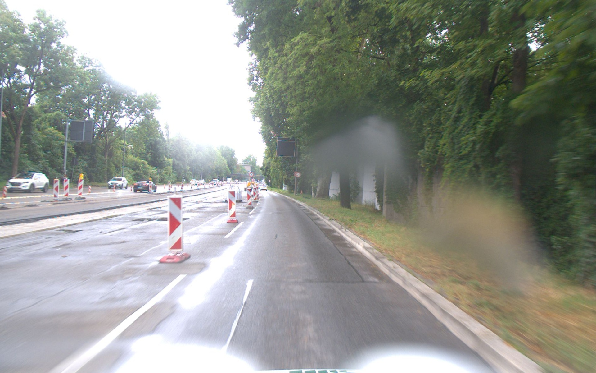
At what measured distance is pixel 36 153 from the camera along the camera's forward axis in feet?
173

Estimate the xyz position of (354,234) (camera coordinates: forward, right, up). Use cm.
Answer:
(1425, 148, -138)

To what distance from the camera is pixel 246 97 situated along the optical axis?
3046 inches

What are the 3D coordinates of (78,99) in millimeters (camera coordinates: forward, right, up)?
(66111, -29580, 10527)

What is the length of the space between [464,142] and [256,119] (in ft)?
173

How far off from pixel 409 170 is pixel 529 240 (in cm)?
820

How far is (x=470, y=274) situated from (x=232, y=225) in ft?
38.5

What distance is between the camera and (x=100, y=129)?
67402mm

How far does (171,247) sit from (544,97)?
284 inches

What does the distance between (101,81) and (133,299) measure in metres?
67.0

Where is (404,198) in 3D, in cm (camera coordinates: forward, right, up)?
(2500, 505, -73)

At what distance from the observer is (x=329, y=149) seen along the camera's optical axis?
30790 mm

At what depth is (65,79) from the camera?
4834 centimetres

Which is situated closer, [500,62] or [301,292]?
[301,292]

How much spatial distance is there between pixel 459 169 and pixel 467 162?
0.99ft

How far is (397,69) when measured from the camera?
67.3ft

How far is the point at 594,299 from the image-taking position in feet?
20.8

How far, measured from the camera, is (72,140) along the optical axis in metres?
56.7

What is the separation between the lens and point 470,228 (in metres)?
15.4

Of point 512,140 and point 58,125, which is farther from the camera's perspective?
point 58,125

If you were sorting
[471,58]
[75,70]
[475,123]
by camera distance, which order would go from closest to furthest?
[471,58] → [475,123] → [75,70]

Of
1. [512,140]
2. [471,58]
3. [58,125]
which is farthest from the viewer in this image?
[58,125]

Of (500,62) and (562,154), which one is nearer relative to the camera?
(562,154)
